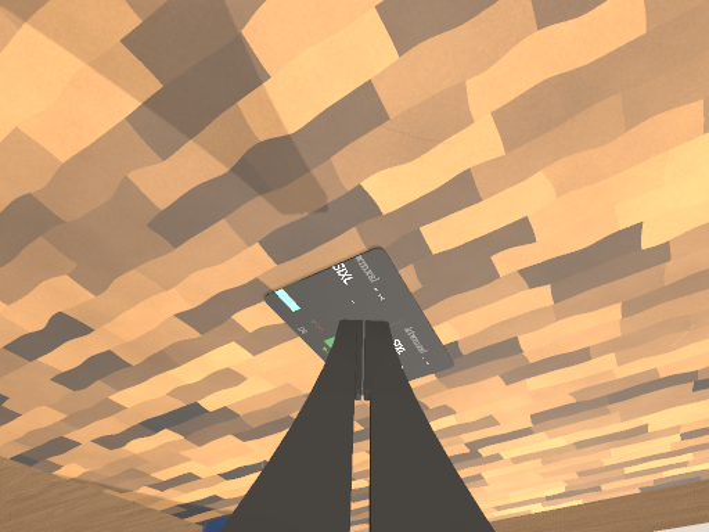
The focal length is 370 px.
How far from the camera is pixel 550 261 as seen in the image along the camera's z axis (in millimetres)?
144

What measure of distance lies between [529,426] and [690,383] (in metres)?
0.086

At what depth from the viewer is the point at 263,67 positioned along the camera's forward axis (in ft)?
0.322

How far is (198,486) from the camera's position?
27.8 centimetres

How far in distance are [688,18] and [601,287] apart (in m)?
0.095

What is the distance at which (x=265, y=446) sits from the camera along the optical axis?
238 millimetres

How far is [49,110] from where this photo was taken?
104 mm

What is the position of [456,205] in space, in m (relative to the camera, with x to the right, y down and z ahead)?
(0.034, -0.020, 0.127)

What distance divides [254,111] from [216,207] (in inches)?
1.40

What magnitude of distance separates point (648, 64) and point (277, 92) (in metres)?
0.100

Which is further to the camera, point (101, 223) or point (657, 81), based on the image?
point (101, 223)

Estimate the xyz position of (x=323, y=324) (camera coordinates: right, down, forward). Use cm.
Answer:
(-1.4, 2.6, 16.3)

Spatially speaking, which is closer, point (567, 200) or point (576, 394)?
point (567, 200)

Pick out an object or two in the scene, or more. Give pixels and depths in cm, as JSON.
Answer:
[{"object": "card", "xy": [362, 298], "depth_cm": 15.3}]

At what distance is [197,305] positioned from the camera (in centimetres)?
15.5

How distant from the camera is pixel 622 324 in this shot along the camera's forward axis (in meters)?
0.170

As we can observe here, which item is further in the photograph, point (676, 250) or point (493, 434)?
point (493, 434)

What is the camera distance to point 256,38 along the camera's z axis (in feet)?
0.308
